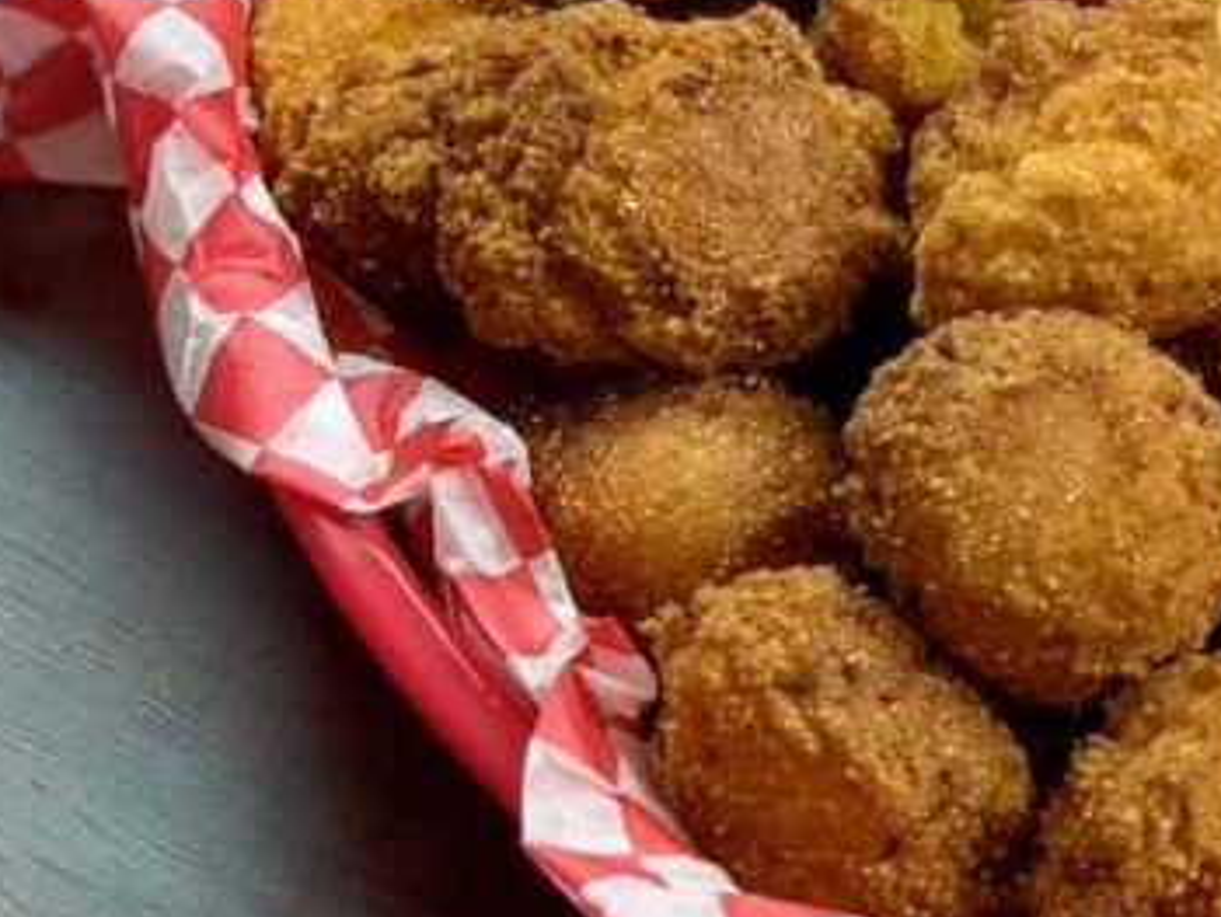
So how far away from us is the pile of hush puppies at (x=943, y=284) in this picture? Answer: That's 21.5 in.
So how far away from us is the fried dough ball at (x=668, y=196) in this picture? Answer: That's 21.6 in.
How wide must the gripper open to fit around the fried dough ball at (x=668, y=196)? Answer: About 2.0 in, judging by the image.
